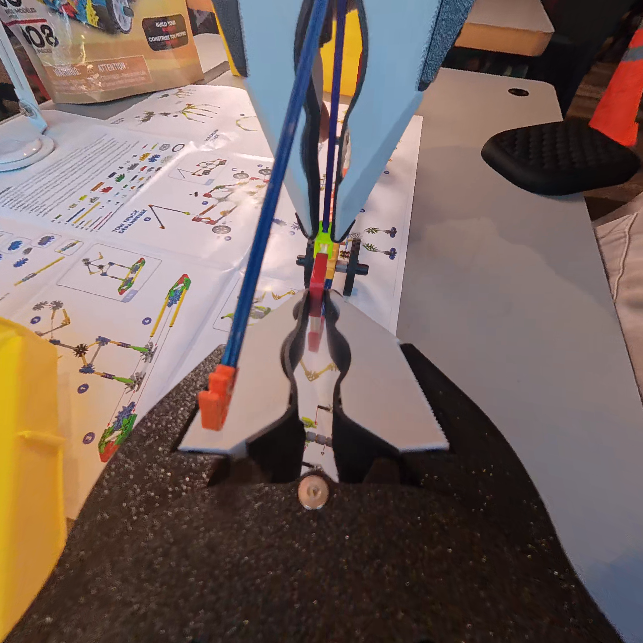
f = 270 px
Of pixel (442,436) and pixel (540,219), the more remote from the camera is pixel (540,219).
From where the picture was taken, pixel (12,614) is about 9 centimeters away.
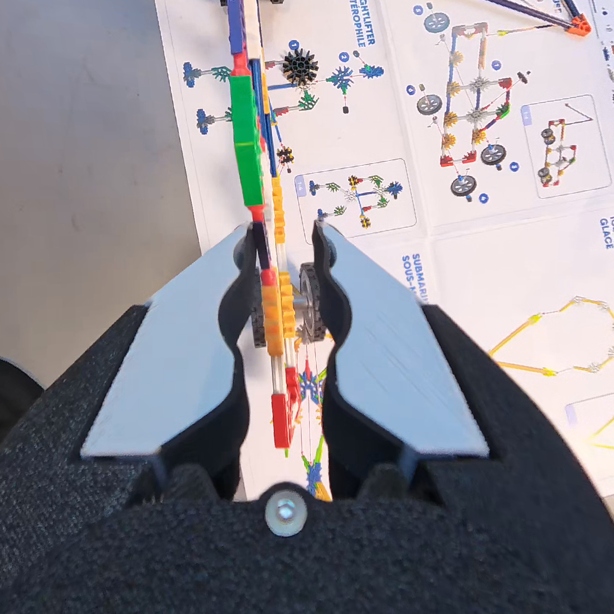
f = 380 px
Of pixel (429,60) and pixel (229,5), the more remote from the camera is pixel (429,60).
From where the picture was taken, pixel (216,48) is about 22 centimeters away.
